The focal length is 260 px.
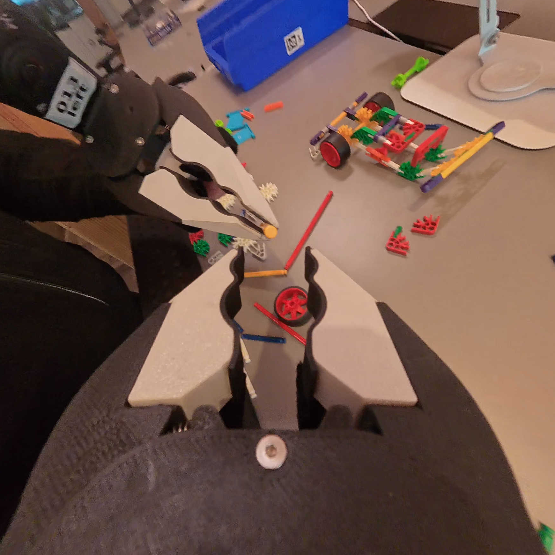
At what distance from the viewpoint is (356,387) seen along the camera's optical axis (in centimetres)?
6.6

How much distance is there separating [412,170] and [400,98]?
6.81 inches

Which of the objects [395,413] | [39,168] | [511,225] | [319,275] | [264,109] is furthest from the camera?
[264,109]

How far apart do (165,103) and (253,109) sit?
0.415 meters

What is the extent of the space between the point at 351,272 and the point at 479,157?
20.8cm

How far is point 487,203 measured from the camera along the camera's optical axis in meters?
0.281

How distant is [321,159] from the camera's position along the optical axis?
1.298 feet

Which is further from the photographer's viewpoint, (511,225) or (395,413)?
(511,225)

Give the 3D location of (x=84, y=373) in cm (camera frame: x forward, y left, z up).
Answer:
(24.8, 18.7, -9.3)

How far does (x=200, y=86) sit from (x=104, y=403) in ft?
2.689

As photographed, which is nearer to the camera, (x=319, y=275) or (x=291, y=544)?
(x=291, y=544)

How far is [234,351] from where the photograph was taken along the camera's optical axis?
7.5 cm

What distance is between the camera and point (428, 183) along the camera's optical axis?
0.264 m

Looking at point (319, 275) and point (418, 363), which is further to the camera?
point (319, 275)

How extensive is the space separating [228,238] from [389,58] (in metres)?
0.429

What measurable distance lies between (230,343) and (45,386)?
0.788ft

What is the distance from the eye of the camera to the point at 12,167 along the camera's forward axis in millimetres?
309

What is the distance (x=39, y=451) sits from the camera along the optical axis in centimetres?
20.2

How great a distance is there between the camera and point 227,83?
61.8 cm

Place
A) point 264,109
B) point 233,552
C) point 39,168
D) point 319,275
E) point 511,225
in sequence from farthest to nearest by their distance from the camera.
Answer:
1. point 264,109
2. point 39,168
3. point 511,225
4. point 319,275
5. point 233,552

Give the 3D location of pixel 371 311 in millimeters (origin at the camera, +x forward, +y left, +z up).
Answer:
(90, -33, -12)

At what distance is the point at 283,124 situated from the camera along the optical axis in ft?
1.538

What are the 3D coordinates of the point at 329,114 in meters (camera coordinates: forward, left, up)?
(0.436, -0.090, 0.278)
